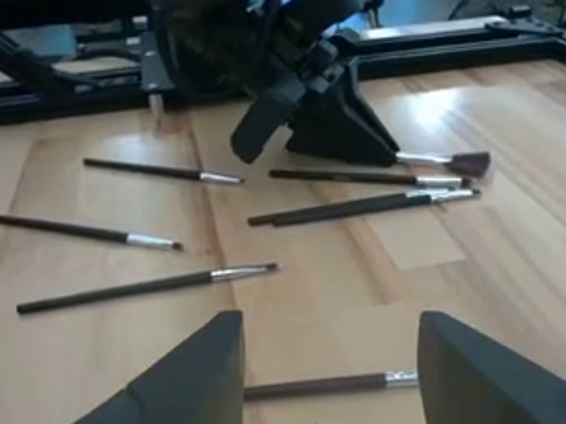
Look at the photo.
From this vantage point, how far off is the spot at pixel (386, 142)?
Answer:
~442 mm
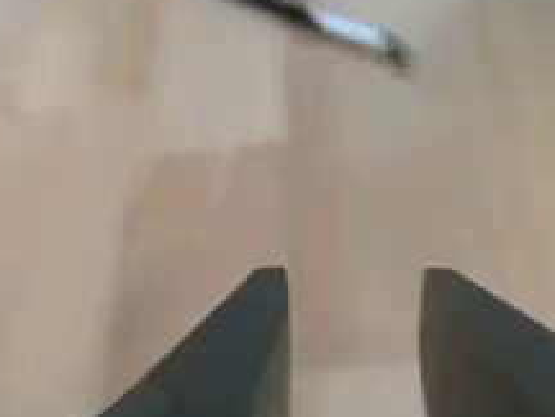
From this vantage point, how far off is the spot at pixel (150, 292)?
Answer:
~213 mm
